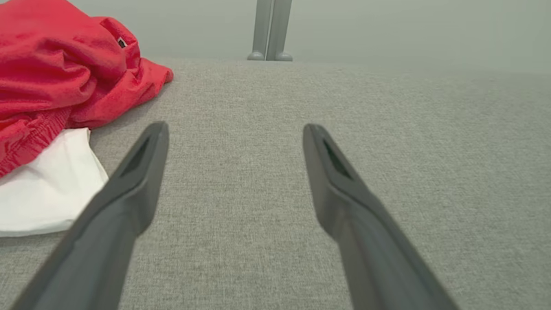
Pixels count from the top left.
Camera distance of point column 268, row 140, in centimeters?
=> 29.3 centimeters
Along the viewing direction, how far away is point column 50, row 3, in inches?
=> 9.6 inches
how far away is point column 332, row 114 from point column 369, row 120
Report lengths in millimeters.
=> 36 millimeters
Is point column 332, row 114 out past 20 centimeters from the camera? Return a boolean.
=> true
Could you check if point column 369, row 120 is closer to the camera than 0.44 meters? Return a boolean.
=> true
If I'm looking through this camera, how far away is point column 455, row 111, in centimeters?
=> 37.4 centimeters
